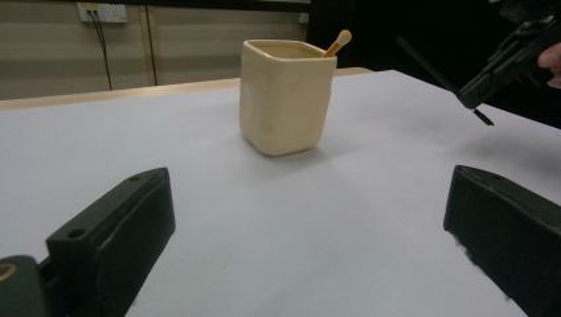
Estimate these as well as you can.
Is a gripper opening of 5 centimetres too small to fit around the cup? Yes.
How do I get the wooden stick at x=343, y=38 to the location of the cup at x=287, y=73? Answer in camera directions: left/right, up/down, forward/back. Left 5.5 centimetres, down 3.9 centimetres, back 1.6 centimetres.
